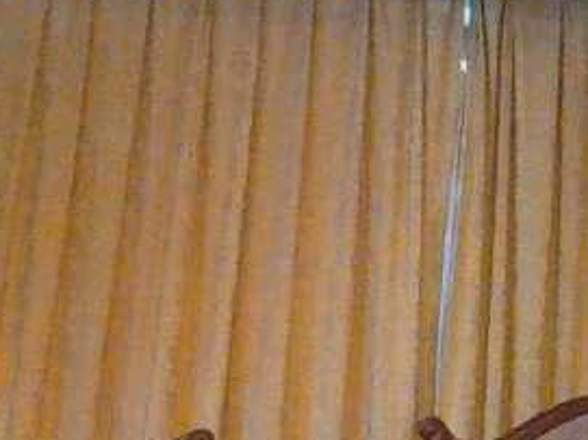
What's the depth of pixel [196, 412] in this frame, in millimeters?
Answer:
2475 mm.
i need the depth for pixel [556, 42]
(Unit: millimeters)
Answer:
2869 mm.
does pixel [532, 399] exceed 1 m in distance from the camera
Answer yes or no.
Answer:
Yes.
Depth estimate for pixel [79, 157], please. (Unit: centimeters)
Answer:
259.7 cm.
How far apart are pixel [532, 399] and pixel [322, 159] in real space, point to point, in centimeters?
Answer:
96.8 cm.
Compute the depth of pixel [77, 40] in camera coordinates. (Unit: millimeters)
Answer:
2663 mm.
